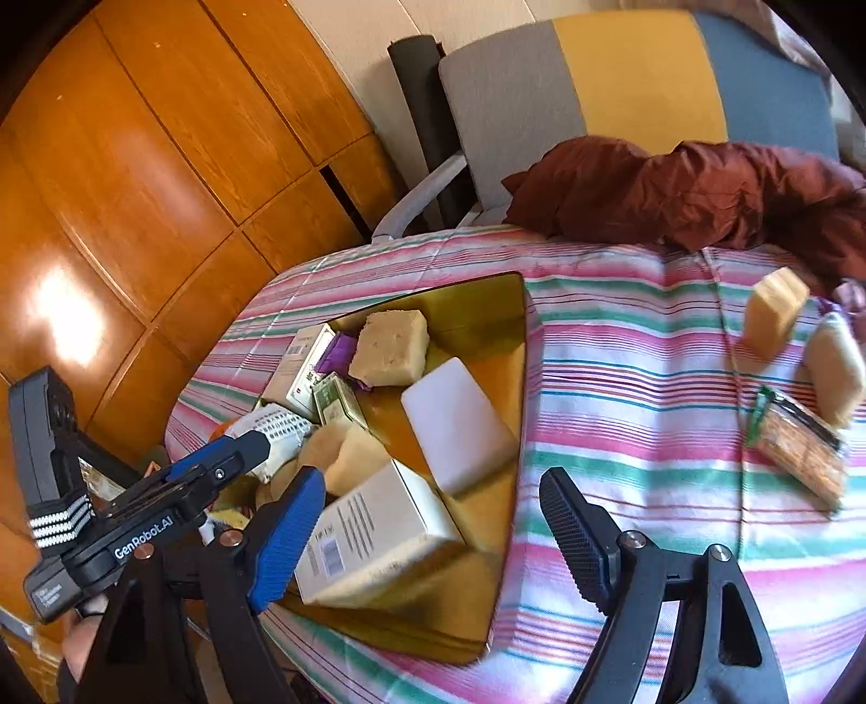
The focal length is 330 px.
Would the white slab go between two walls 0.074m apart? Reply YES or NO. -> YES
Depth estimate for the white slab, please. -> about 0.222m
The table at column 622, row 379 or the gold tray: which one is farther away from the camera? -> the gold tray
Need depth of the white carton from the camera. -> about 0.163m
